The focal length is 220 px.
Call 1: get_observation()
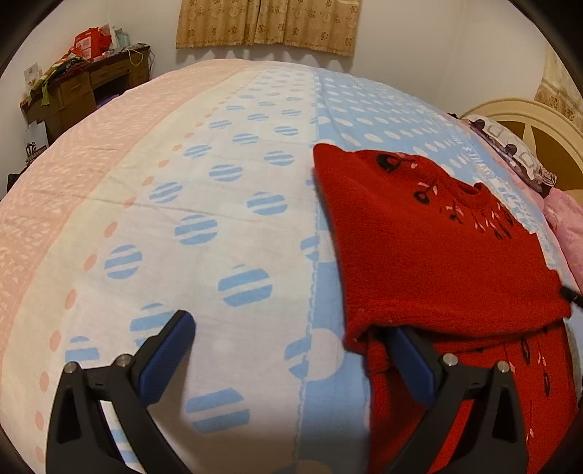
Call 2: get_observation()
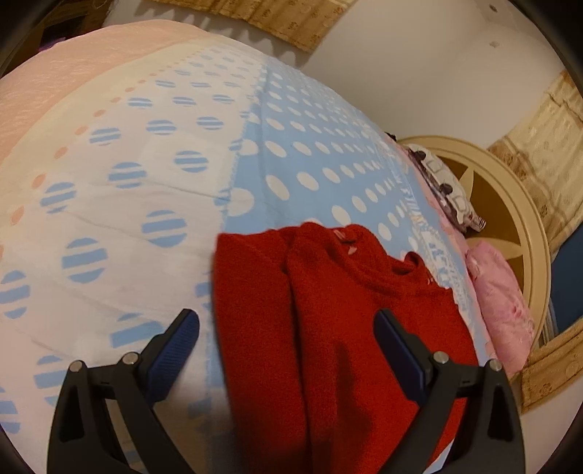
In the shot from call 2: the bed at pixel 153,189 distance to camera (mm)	136
